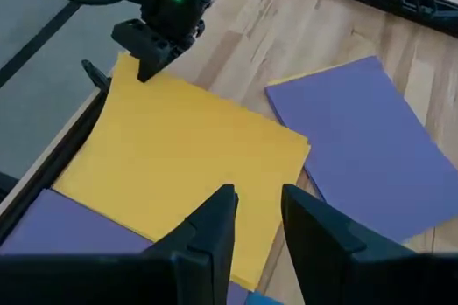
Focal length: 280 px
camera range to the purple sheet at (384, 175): 45.0 centimeters
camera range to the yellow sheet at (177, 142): 44.1 centimeters
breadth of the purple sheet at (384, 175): 31.1 centimeters
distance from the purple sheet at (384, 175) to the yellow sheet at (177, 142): 33.1 centimeters
